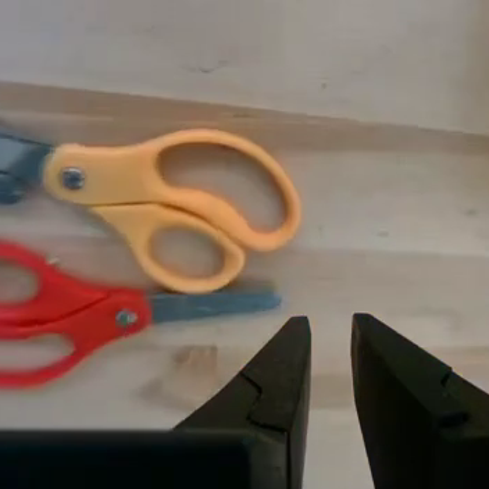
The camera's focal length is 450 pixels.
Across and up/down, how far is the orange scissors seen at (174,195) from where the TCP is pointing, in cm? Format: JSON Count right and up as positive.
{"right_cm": -5, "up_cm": 2}
